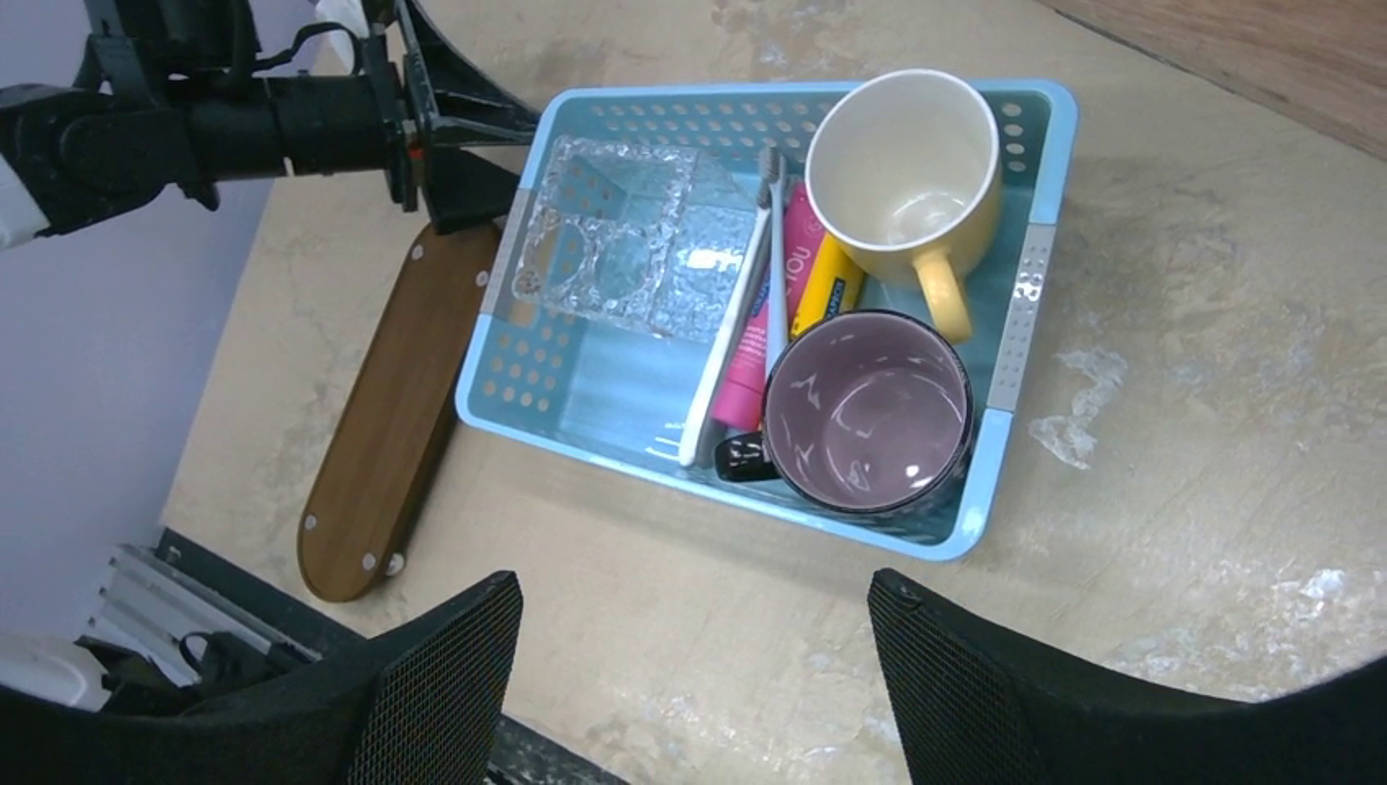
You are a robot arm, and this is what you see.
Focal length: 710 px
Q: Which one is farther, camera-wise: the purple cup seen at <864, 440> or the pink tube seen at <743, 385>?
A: The pink tube.
